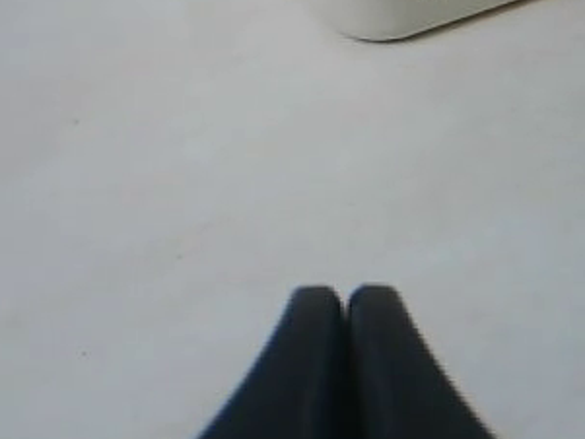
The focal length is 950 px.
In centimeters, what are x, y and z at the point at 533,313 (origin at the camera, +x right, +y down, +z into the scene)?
(10.1, 3.9, 40.6)

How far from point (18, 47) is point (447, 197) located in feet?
0.99

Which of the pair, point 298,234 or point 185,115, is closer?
point 298,234

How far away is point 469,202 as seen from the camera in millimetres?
447

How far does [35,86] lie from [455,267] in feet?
0.93

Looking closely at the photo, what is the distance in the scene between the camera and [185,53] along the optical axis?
1.831ft

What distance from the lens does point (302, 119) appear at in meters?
0.50

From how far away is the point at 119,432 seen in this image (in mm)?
420

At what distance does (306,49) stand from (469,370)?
0.720 feet

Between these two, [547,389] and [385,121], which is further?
[385,121]

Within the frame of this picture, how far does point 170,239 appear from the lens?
47.6 centimetres

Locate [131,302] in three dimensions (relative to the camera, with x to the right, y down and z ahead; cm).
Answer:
(-7.5, 3.8, 45.9)

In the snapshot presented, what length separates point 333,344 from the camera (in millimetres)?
100

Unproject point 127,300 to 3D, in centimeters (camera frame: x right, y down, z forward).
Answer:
(-7.7, 3.7, 46.0)

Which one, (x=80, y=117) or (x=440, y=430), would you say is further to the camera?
(x=80, y=117)

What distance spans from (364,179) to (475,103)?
0.07m

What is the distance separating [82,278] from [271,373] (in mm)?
392

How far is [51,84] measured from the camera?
56.9 cm

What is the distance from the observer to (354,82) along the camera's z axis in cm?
51.2

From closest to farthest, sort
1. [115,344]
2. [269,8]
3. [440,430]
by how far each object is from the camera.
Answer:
[440,430], [115,344], [269,8]

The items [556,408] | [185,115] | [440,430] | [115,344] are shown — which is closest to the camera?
[440,430]

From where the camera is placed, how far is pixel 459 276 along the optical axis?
425 mm

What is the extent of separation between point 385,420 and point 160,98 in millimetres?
468
